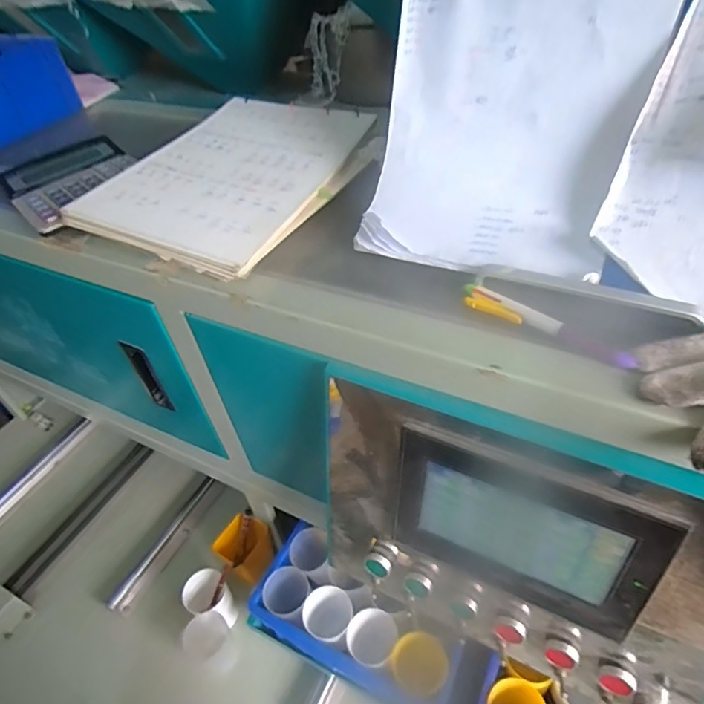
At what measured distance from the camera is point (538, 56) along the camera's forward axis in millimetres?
408

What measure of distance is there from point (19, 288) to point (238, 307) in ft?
1.324

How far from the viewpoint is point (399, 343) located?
0.386 metres

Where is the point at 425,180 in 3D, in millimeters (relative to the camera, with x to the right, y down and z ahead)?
(69, -160, 466)

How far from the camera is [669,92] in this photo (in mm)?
369

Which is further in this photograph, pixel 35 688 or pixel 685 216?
pixel 35 688

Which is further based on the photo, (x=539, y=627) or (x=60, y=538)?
(x=60, y=538)

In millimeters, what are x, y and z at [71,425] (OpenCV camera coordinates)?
(-615, 162, 1095)

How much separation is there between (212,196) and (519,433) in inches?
14.54

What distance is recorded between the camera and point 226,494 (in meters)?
0.957

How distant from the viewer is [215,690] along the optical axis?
0.742 meters

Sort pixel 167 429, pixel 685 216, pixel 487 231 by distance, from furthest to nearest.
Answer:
pixel 167 429, pixel 487 231, pixel 685 216

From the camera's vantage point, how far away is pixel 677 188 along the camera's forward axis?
371mm

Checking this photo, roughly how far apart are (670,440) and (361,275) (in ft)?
0.889

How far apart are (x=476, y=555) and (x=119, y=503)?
0.765m

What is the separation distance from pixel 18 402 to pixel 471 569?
1148mm

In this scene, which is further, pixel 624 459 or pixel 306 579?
pixel 306 579

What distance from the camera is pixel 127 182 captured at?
20.90 inches

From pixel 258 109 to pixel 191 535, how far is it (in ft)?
2.368

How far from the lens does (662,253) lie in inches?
14.79

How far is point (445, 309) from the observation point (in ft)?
1.325

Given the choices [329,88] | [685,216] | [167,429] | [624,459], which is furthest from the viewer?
[167,429]

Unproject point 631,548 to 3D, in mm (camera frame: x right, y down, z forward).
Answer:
(194, 137, 347)
